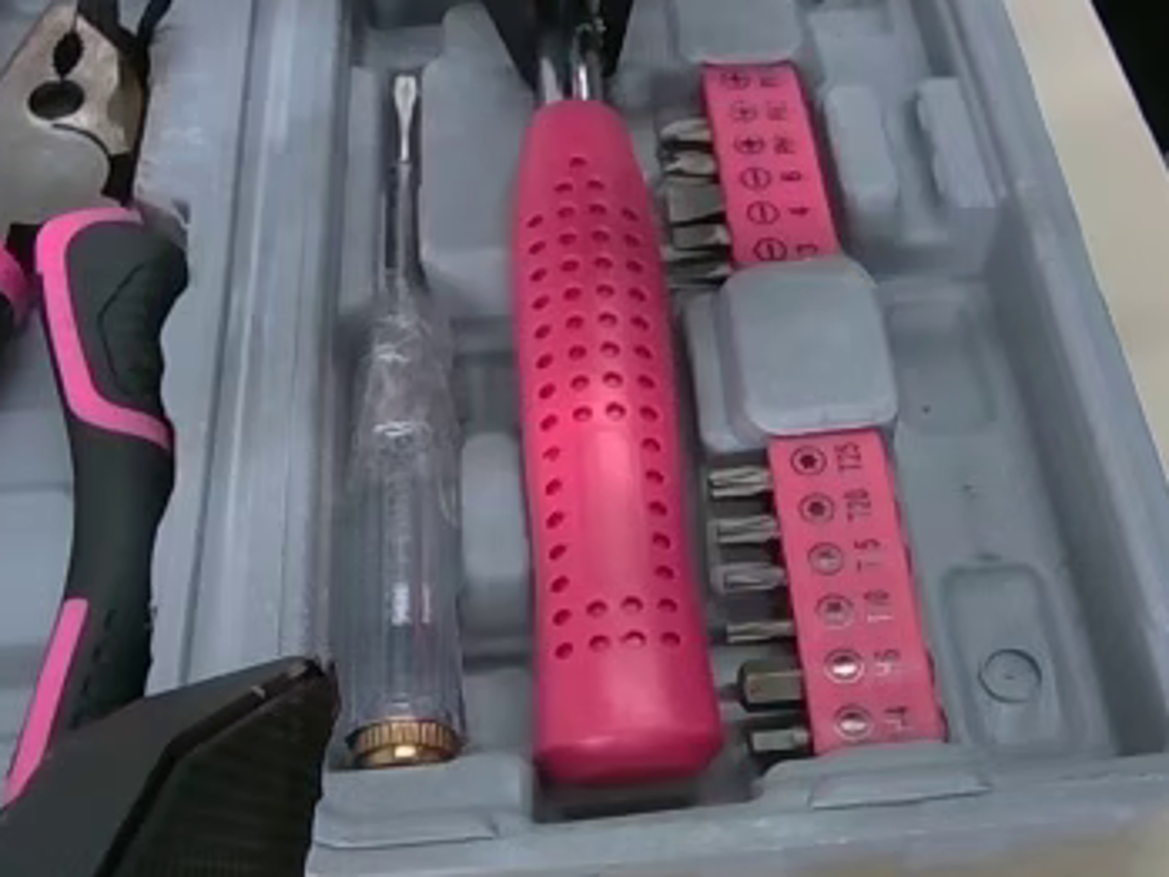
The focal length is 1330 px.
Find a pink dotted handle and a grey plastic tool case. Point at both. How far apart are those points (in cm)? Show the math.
Pink dotted handle: pixel (617, 634), depth ≈ 16.7 cm
Grey plastic tool case: pixel (1070, 641), depth ≈ 17.7 cm
Offset in the image plane ≈ 6.0 cm
Depth offset = 17.7 - 16.7 = 1.0 cm
Distance = √(offset in the image plane² + depth offset²) = √(6.0² + 1.0²) = 6.1 cm
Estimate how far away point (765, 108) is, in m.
0.219
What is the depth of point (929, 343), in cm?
20.2
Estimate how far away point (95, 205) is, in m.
0.210
